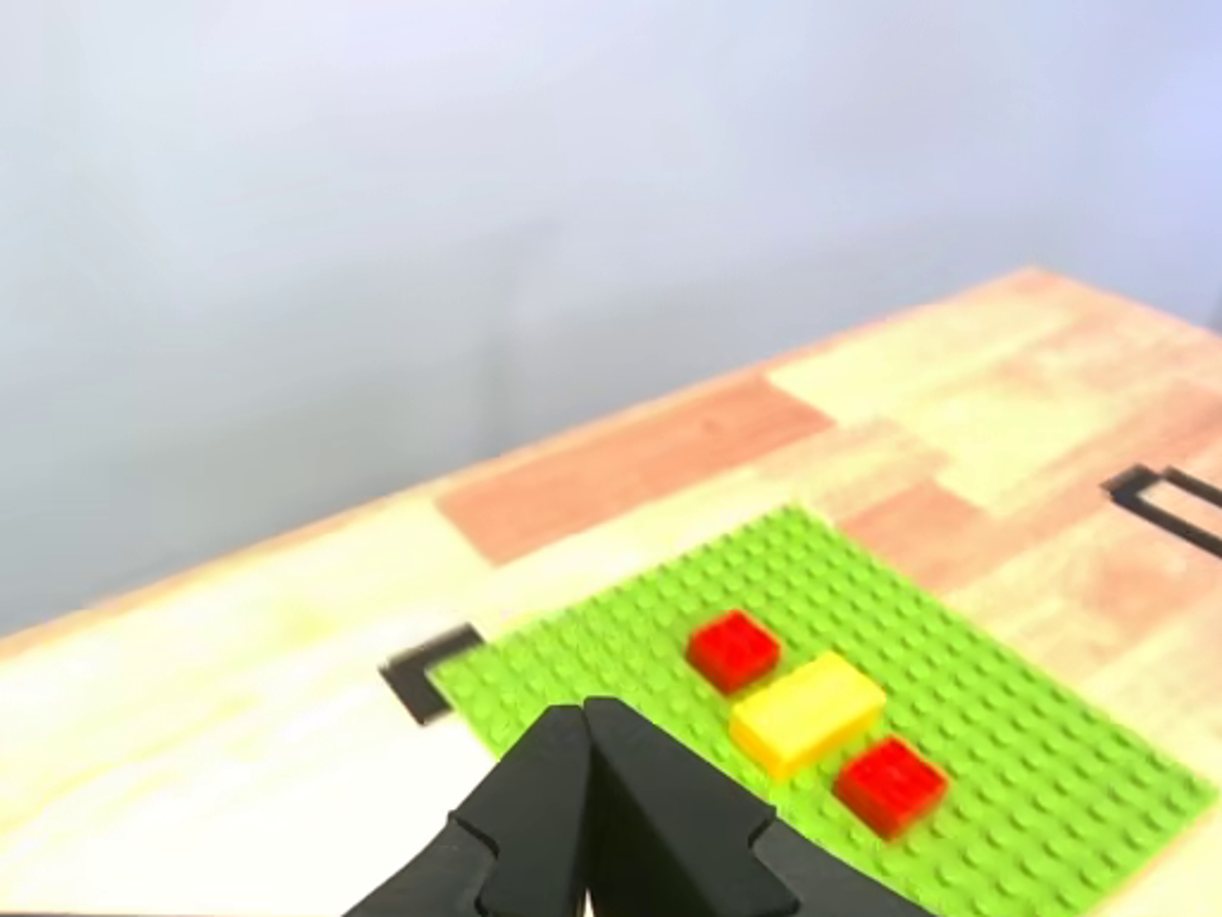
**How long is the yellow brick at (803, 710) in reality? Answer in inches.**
~3 inches

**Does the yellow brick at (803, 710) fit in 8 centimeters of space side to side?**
Yes

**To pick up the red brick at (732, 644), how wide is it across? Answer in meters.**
~0.04 meters

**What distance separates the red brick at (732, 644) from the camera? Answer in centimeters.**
~44 centimeters

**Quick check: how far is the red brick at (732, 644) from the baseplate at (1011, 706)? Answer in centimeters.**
~14 centimeters

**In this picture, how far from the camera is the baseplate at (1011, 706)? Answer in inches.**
~17 inches

